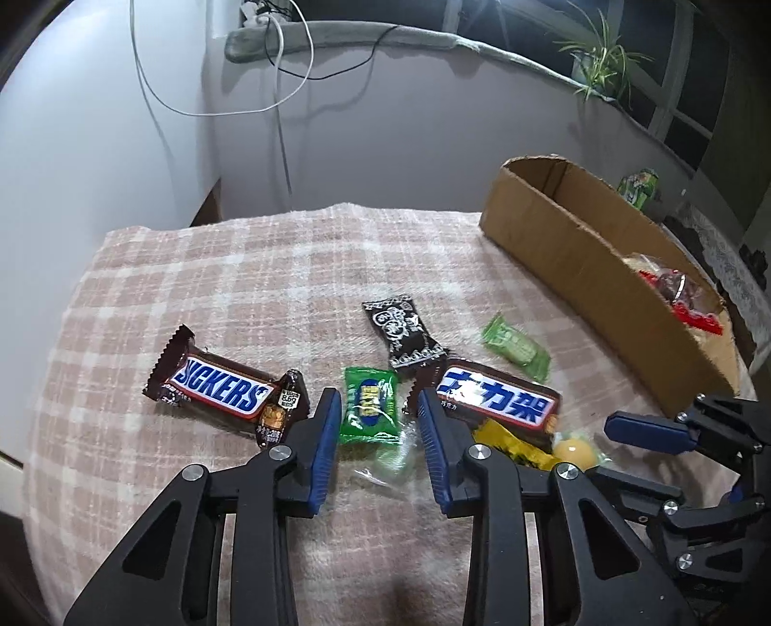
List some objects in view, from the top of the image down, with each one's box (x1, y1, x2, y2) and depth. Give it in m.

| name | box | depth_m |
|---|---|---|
| black candy wrapper | [362, 294, 446, 377] | 0.156 |
| green plastic package | [482, 312, 551, 383] | 0.159 |
| brown Snickers bar | [143, 325, 309, 448] | 0.112 |
| brown Snickers bar | [407, 356, 561, 452] | 0.121 |
| green plastic package | [339, 367, 401, 445] | 0.118 |
| yellow candy wrapper | [473, 418, 559, 471] | 0.109 |
| clear plastic candy wrapper | [353, 422, 420, 491] | 0.117 |
| round yellow candy | [553, 439, 599, 471] | 0.107 |

